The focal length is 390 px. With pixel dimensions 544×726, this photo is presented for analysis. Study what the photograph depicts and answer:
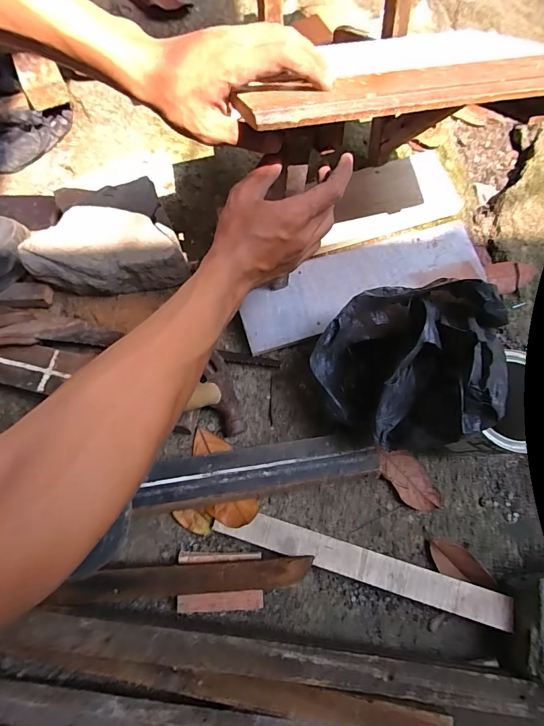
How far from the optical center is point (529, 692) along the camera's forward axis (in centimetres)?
40.5

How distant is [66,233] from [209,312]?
1.107 feet

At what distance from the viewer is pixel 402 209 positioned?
0.59m

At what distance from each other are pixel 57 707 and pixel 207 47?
63.6 centimetres

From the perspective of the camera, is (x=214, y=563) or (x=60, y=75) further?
(x=60, y=75)

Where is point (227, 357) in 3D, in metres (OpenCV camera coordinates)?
(-0.061, -0.007, 0.538)

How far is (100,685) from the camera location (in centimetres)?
43.3

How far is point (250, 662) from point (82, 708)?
181mm

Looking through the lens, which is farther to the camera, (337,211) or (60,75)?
(60,75)

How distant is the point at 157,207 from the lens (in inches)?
20.55

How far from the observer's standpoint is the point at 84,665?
413mm

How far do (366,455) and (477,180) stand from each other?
0.54 m

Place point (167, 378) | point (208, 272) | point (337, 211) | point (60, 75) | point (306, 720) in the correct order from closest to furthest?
point (167, 378) → point (208, 272) → point (306, 720) → point (337, 211) → point (60, 75)

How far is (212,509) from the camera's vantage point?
1.569 ft

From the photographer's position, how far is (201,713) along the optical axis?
39.4 centimetres

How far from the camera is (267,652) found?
402 millimetres

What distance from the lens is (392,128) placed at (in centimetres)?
53.9

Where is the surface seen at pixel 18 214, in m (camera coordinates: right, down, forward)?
(-0.385, -0.225, 0.587)

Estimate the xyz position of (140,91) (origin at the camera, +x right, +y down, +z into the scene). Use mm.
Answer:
(-105, -217, 311)

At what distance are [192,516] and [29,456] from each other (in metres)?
0.34

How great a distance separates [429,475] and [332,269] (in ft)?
1.02

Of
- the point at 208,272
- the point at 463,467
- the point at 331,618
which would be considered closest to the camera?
the point at 208,272

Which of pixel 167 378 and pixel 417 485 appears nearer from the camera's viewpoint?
pixel 167 378
